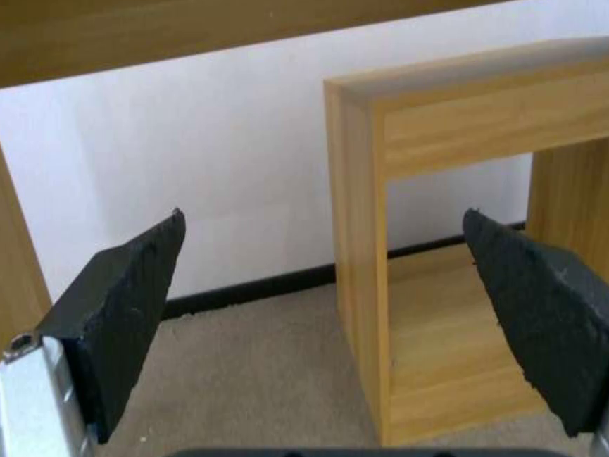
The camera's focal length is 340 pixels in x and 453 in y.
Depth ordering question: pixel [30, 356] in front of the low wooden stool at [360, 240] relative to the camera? Yes
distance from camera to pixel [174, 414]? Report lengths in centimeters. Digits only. 73.9
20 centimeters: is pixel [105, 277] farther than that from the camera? No
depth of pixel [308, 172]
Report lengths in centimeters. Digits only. 96.4
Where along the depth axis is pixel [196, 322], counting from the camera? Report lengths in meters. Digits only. 0.982
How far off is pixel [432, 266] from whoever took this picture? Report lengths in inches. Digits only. 34.5
